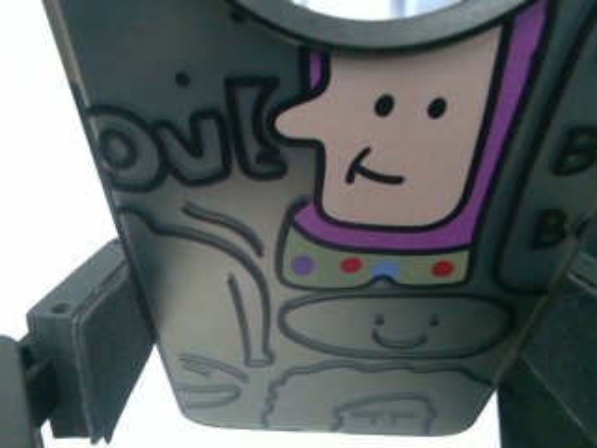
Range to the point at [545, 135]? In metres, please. Close to 0.050 metres.
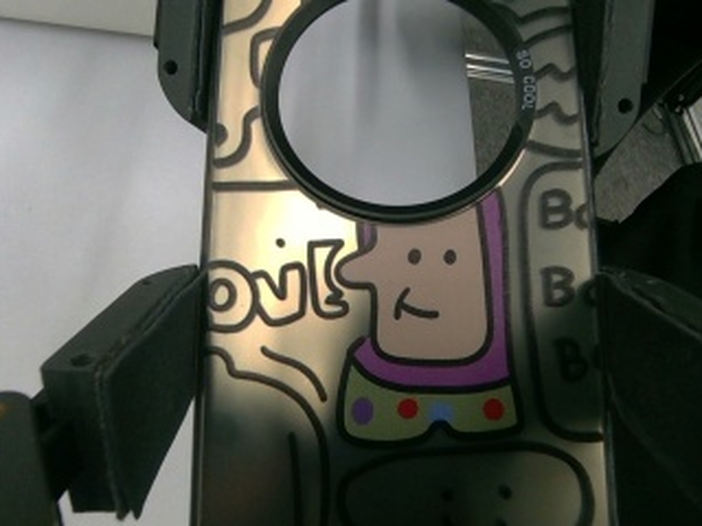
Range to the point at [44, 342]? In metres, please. Close to 0.174 metres.
